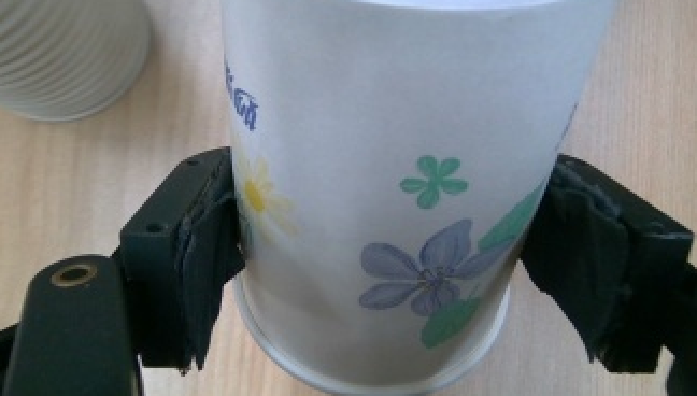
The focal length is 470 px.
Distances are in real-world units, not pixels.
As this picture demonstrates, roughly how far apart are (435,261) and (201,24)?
0.158 meters

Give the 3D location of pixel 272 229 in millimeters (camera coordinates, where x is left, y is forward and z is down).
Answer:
(13, 81, 5)

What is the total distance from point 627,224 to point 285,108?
5.8 centimetres

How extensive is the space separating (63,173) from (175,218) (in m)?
0.137

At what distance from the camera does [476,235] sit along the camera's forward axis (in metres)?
0.076

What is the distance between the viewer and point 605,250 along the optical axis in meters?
0.081

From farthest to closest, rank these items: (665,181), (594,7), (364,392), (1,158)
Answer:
(665,181)
(1,158)
(364,392)
(594,7)

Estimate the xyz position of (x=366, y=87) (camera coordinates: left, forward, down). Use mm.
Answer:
(-2, 56, -13)

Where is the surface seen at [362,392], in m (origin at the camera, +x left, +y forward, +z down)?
(-0.003, 0.099, 0.040)

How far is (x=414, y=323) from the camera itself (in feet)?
0.285

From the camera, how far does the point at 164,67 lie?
0.187m

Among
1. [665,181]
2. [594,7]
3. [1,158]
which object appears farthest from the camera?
[665,181]

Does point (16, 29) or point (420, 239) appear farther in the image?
point (16, 29)

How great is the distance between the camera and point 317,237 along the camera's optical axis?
76 mm

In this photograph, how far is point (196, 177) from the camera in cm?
8.9

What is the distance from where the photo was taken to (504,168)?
0.221 ft

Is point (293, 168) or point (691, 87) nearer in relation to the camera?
point (293, 168)

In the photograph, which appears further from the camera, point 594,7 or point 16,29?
point 16,29

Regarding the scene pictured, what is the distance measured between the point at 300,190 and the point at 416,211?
1.8 cm

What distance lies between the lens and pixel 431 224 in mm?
71

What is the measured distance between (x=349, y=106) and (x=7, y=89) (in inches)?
5.39

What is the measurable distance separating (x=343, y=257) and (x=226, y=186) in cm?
3.1

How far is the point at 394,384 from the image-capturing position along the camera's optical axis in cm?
9.8
